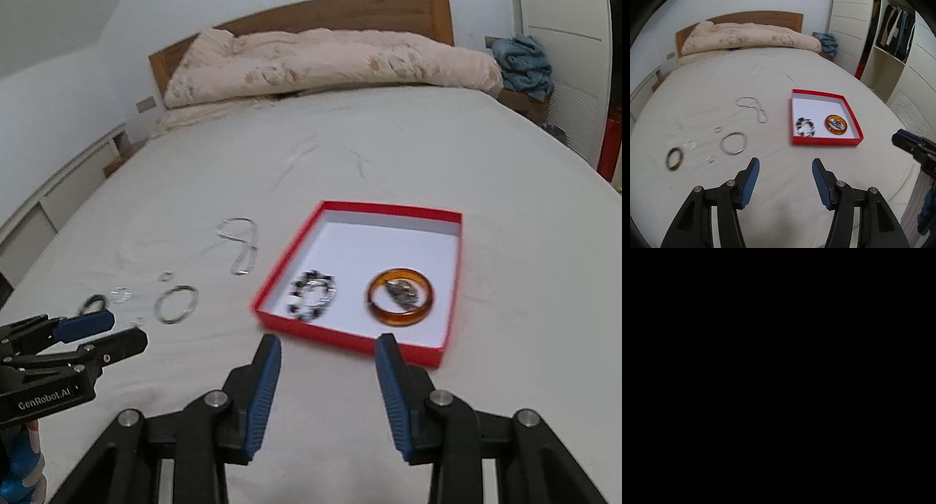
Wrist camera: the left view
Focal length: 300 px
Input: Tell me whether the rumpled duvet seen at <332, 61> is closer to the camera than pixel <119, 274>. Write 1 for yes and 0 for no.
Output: 0
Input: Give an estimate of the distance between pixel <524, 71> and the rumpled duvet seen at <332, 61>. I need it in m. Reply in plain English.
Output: Best guess: 0.952 m.
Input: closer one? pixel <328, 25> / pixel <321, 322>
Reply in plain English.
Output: Pixel <321, 322> is closer to the camera.
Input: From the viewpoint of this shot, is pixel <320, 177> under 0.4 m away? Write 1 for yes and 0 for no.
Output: 0
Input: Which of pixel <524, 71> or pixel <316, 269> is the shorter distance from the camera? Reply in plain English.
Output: Pixel <316, 269> is closer to the camera.
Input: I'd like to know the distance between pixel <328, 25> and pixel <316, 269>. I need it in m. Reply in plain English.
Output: They're about 1.509 m apart.
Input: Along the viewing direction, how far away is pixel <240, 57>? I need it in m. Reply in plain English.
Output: It's about 1.263 m away.
